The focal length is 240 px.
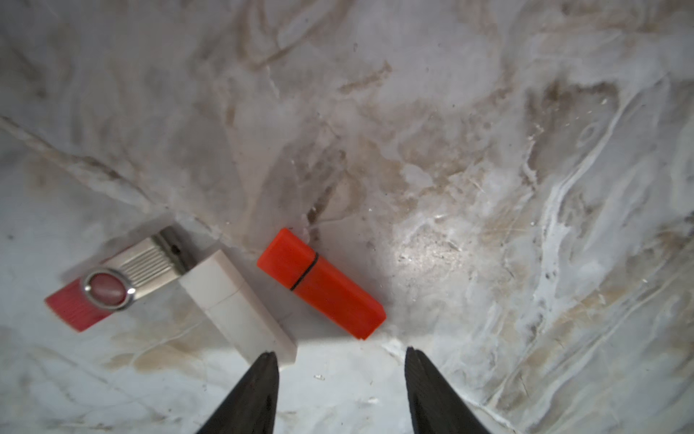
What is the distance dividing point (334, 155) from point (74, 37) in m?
0.09

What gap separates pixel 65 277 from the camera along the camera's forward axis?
0.10 m

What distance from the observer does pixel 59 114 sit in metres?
0.08

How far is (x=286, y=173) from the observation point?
0.09 metres

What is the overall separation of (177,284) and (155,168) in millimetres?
44

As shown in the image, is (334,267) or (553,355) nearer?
(334,267)

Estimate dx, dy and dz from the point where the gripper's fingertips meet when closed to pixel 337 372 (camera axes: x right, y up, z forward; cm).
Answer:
(-0.3, -1.6, 2.2)

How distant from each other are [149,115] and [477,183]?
0.388ft

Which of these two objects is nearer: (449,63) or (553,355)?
(449,63)

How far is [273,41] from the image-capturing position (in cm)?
7.7

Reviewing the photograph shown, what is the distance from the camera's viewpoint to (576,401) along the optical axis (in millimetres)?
131

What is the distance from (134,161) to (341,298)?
0.287ft

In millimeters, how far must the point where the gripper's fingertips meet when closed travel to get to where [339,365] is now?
24

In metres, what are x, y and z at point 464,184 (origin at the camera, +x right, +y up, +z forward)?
(0.046, 0.014, 0.093)

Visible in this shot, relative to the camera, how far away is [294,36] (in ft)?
0.25

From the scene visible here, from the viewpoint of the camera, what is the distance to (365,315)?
99 millimetres

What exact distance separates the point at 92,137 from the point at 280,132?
0.06 m

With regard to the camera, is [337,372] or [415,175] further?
[337,372]

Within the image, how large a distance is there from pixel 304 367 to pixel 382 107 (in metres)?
0.11

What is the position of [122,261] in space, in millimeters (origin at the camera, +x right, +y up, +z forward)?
(-78, -12, 86)

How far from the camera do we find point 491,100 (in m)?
0.09

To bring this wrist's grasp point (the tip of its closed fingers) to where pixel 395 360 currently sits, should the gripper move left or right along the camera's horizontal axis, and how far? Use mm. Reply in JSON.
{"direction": "right", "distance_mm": 25}

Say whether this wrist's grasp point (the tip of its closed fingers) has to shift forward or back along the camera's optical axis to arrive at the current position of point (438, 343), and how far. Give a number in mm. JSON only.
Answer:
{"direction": "forward", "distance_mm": 20}

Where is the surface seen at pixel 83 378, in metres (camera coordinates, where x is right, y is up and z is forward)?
(-0.119, -0.066, 0.111)

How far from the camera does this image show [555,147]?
0.298 feet
